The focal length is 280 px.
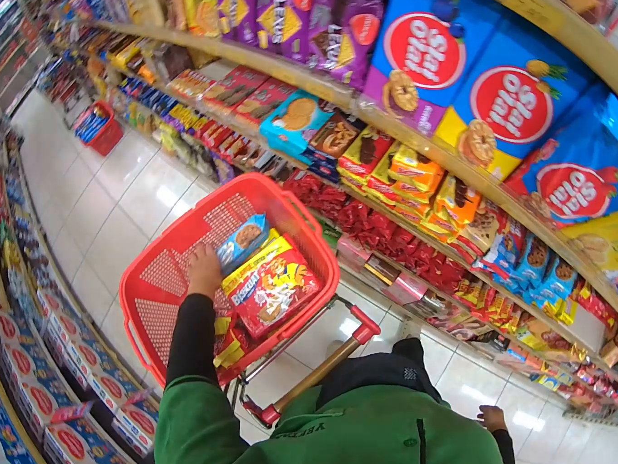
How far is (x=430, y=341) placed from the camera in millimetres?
1050

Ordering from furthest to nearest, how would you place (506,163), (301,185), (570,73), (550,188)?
(301,185)
(506,163)
(550,188)
(570,73)

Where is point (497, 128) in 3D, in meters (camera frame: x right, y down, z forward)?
(0.215, -0.123, 0.256)

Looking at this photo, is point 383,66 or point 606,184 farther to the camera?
point 383,66

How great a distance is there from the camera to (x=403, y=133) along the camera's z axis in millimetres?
356

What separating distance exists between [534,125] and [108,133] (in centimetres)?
180.6

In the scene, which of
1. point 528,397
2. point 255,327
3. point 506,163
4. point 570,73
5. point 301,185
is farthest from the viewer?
point 528,397

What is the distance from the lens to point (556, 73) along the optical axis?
6.34 inches

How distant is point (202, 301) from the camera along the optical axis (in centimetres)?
40.0

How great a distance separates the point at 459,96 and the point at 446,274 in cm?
51.0

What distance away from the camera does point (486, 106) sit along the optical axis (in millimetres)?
247

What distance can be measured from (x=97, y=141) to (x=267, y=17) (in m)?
1.532

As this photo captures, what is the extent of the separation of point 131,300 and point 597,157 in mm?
715

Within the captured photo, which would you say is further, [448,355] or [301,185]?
[448,355]

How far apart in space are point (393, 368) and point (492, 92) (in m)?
0.415

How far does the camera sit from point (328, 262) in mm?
440

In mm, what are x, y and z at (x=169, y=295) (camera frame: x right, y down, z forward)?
(-327, 142, 581)

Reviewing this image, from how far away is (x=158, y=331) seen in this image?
484 millimetres

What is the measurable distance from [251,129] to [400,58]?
409 millimetres

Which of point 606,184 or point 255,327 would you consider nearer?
point 606,184

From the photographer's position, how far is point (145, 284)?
503mm

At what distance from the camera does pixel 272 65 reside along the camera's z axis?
397 millimetres

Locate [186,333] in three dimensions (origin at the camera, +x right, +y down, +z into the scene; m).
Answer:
(-0.176, 0.138, 0.348)
